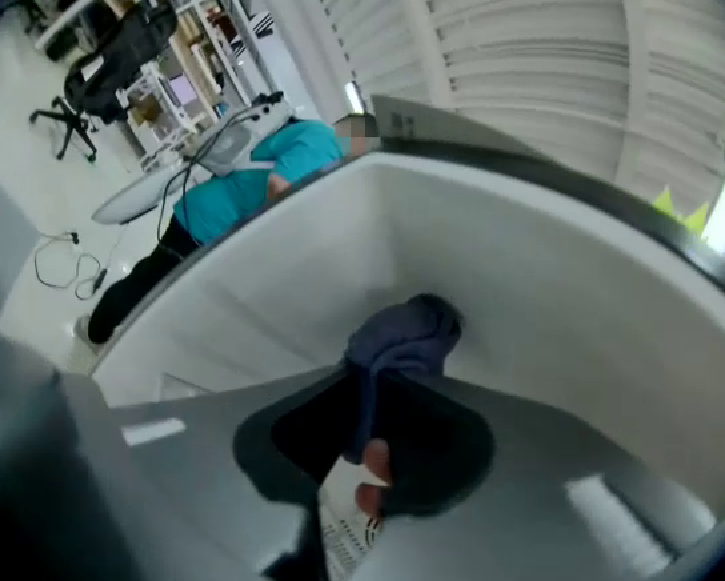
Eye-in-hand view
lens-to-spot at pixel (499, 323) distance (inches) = 3.6
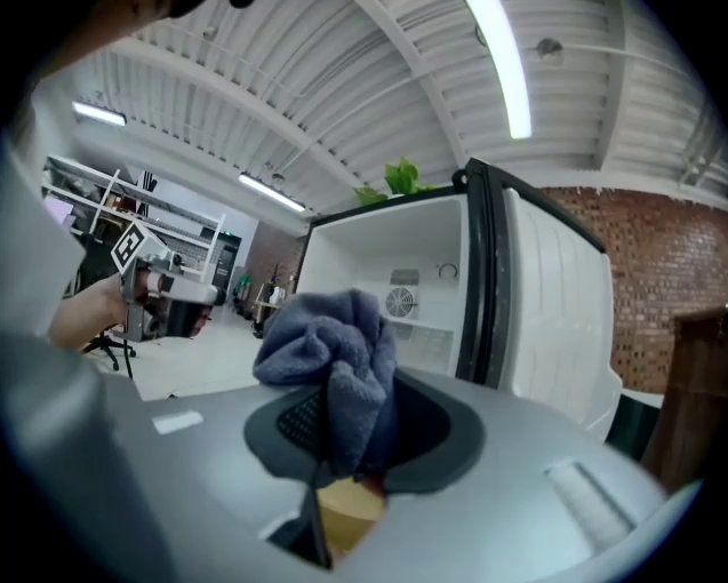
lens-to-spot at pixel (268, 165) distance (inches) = 86.2
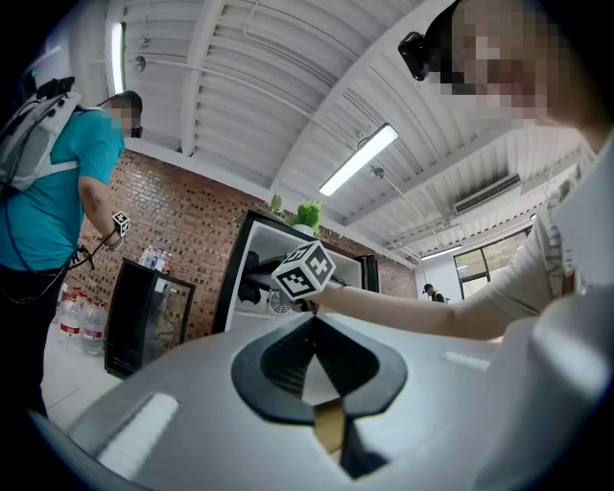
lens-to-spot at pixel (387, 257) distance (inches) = 145.7
